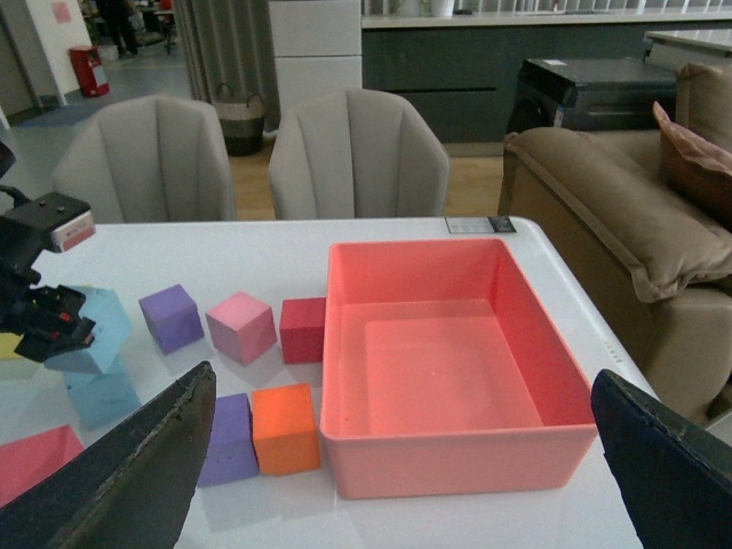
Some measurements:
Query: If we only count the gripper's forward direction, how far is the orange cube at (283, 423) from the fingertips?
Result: 22.1 centimetres.
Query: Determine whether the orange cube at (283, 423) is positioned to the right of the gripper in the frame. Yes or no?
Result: No.
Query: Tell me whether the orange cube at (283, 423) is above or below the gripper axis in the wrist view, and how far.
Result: Down 25.6 centimetres.
